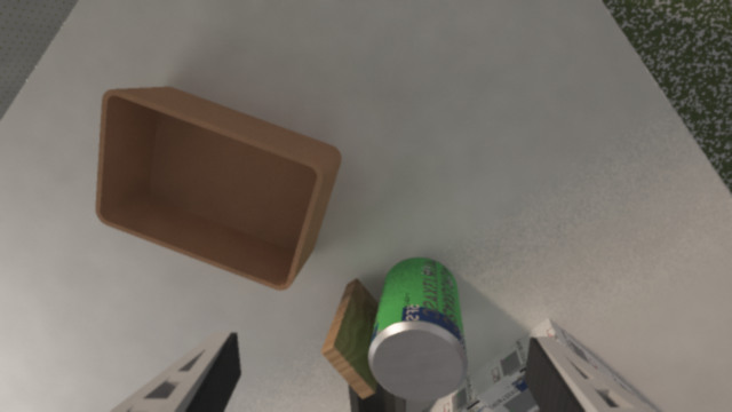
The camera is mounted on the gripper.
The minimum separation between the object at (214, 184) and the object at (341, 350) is 4.9 cm.
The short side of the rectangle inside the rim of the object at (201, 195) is 11.2 cm.
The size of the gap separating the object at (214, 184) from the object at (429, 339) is 7.8 cm.
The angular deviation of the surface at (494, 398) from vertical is 90 degrees.
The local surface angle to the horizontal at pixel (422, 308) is 90 degrees.
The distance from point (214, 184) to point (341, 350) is 20.4 cm.
